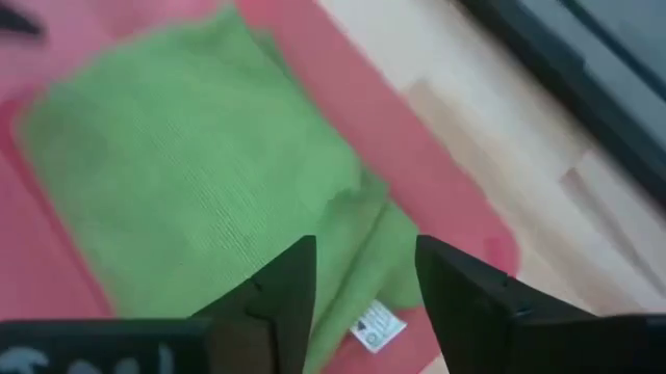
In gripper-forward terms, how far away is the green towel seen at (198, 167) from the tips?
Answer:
It's 8.4 centimeters.
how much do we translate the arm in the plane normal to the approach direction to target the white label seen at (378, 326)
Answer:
1.2 centimeters to the right and 7.2 centimeters down.
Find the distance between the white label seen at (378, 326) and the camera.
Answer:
I'd say 17.4 centimeters.
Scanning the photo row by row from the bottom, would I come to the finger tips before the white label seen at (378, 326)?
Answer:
No.
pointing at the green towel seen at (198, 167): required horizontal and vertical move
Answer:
Roughly 8.6 centimeters to the left and 0.1 centimeters up.
